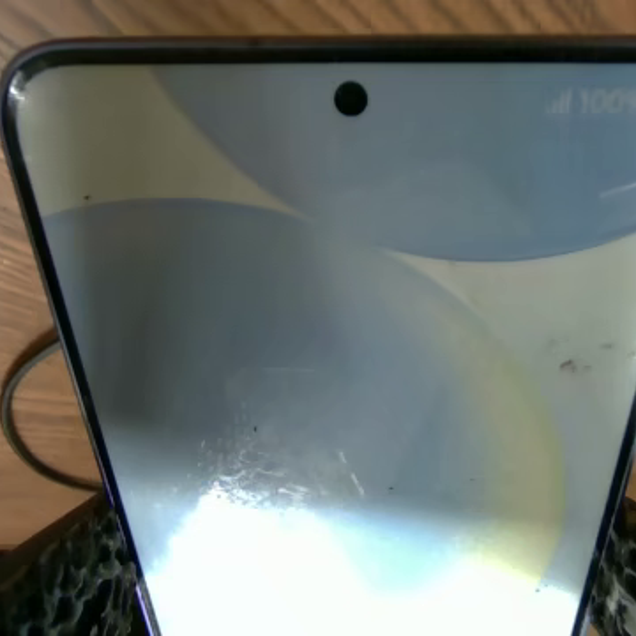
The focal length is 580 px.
- Up/down to aim the gripper at the phone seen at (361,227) (camera frame): up
